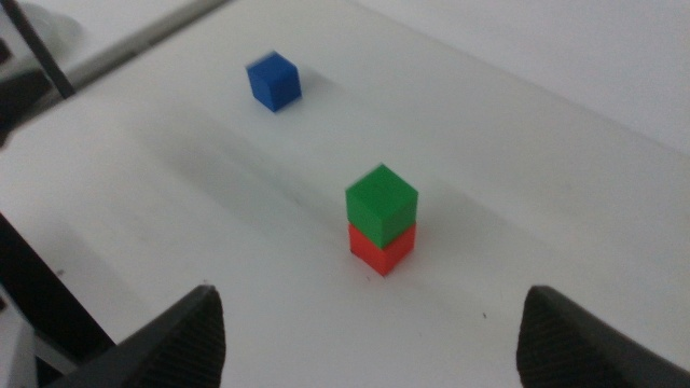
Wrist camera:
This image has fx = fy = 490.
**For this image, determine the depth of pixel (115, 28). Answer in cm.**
79.1 centimeters

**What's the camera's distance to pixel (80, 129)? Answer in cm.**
66.4 centimeters

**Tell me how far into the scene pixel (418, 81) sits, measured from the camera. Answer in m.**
0.694 meters

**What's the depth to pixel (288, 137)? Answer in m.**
0.640 meters

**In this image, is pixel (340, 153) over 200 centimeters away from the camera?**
No

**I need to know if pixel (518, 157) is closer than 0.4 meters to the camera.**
No

